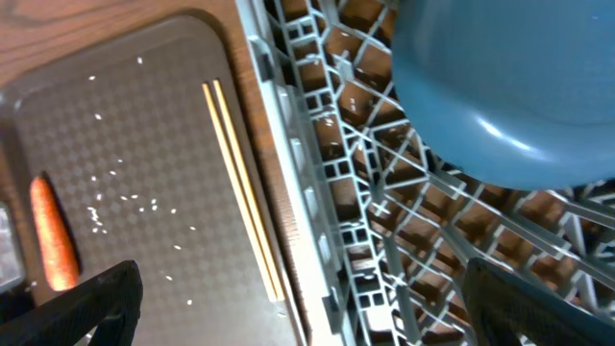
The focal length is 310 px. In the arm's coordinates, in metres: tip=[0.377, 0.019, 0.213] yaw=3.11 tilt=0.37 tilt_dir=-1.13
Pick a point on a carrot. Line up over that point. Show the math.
Carrot: pixel (61, 265)
Going straight down, the gripper lands at: (344, 186)
Offset right in the image ≈ -0.323 m
Offset up in the image ≈ -0.102 m
Image right, in the arm's axes = (cos(yaw), sin(yaw)) = (cos(3.11), sin(3.11)) = (-1.000, 0.032)
Image up, in the arm's axes = (-sin(yaw), cos(yaw)) = (-0.032, -1.000)
Move = offset right × image right + offset up × image up = -0.323 × (-1.000, 0.032) + (-0.102) × (-0.032, -1.000) = (0.326, 0.092) m
Goal = tip + move = (0.377, 0.019) + (0.326, 0.092) = (0.703, 0.111) m
Distance to move = √(0.326² + 0.092²) = 0.339 m
Lined up before the move (within 0.02 m)? 0.339 ≥ 0.02, so no
